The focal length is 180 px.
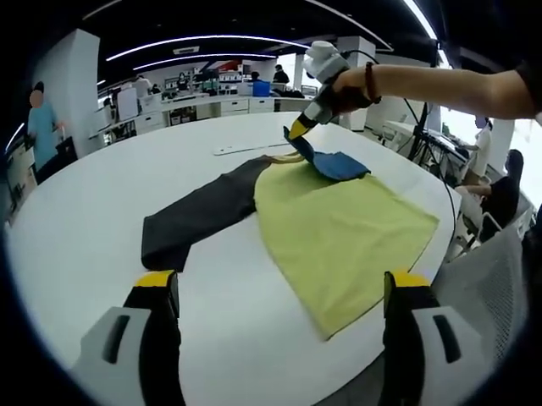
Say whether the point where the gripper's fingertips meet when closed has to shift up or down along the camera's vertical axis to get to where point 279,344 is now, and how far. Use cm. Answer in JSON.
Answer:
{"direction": "down", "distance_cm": 9.8}

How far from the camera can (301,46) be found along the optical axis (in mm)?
4601

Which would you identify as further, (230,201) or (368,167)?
(368,167)

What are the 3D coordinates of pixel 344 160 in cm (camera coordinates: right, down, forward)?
(19.6, -11.5, 50.4)

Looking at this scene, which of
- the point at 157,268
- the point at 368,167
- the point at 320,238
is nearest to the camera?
the point at 157,268

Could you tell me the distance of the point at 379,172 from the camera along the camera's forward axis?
1.570ft

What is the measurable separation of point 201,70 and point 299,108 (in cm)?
459.8

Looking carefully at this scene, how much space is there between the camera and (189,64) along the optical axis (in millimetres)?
4415

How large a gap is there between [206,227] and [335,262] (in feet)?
0.65

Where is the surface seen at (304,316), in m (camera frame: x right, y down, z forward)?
(0.028, 0.131, 0.165)

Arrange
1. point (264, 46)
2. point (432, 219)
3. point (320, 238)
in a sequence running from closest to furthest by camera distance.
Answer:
point (320, 238) < point (432, 219) < point (264, 46)

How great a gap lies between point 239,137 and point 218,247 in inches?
19.49

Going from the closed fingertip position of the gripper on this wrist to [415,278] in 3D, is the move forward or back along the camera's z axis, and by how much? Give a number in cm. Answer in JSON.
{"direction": "back", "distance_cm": 4.9}

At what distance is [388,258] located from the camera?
0.751ft

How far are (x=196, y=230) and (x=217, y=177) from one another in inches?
6.72

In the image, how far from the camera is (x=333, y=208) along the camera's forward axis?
1.051 ft

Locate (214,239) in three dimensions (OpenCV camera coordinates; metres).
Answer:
(-0.094, 0.061, 0.246)

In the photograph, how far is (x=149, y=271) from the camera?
0.601ft

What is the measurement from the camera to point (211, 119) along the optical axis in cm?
91.5

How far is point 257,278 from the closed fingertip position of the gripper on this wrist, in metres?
0.09

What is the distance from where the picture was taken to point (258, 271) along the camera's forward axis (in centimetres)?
21.0

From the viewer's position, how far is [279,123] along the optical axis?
84.8 centimetres

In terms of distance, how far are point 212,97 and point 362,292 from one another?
308.1 centimetres

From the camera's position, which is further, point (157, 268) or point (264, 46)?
point (264, 46)

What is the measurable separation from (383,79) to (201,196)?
0.37m

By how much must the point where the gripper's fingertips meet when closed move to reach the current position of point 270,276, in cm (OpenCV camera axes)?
(-0.8, 4.6, 8.3)

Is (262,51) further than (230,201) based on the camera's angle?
Yes
